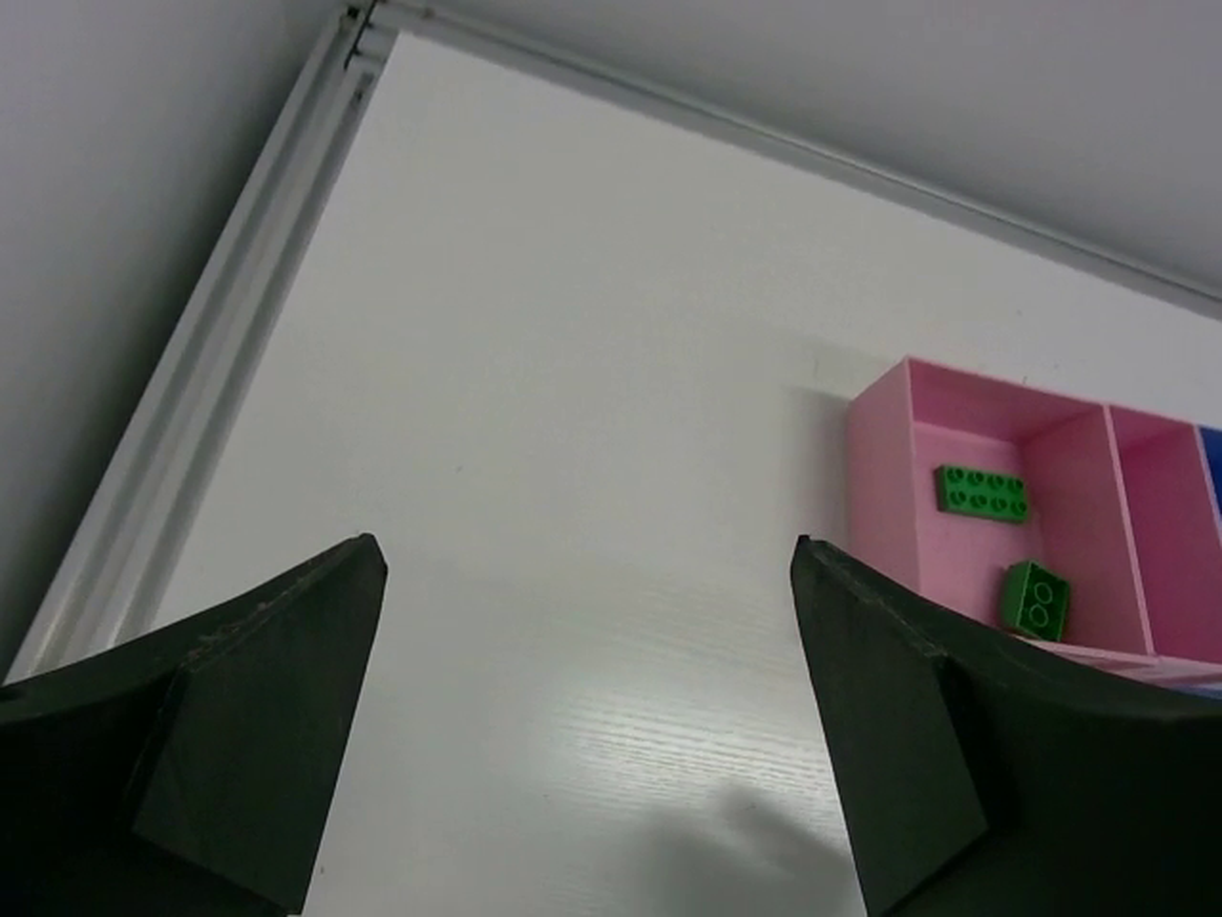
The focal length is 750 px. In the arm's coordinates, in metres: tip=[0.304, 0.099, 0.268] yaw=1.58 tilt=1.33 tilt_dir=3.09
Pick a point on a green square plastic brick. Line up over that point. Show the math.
Green square plastic brick: pixel (969, 491)
Spot straight below the gripper: (481, 716)
Offset right in the image ≈ 0.310 m
Offset up in the image ≈ 0.145 m
Image right, in the arm's axes = (cos(yaw), sin(yaw)) = (cos(1.58), sin(1.58)) = (-0.009, 1.000)
Image up, in the arm's axes = (-sin(yaw), cos(yaw)) = (-1.000, -0.009)
Move = offset right × image right + offset up × image up = 0.310 × (-0.009, 1.000) + 0.145 × (-1.000, -0.009) = (-0.148, 0.309) m
Goal = tip + move = (0.304, 0.099) + (-0.148, 0.309) = (0.156, 0.408) m
Length of the move = √((-0.148)² + 0.309²) = 0.343 m
Lined up already (within 0.02 m)? 0.343 ≥ 0.02, so no
